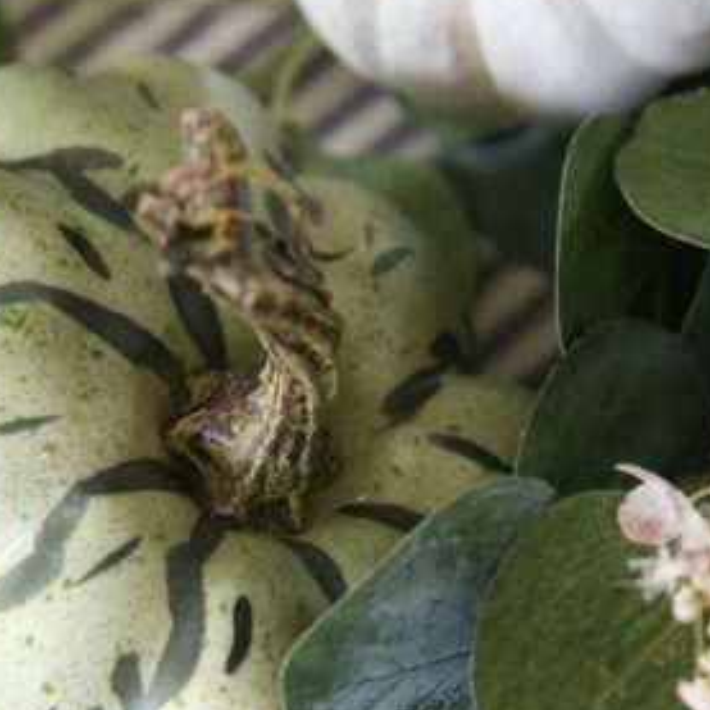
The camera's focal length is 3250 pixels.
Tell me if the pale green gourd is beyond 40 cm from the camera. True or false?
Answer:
true
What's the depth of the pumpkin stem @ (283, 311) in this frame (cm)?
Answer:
approximately 48 cm
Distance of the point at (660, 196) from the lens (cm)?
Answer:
approximately 52 cm
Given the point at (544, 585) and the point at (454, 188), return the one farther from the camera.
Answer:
the point at (454, 188)
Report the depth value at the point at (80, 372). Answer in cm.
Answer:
approximately 52 cm
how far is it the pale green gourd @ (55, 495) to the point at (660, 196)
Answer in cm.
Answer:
approximately 11 cm
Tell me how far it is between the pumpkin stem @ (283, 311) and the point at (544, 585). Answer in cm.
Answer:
approximately 6 cm
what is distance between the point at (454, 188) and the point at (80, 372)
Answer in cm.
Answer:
approximately 13 cm
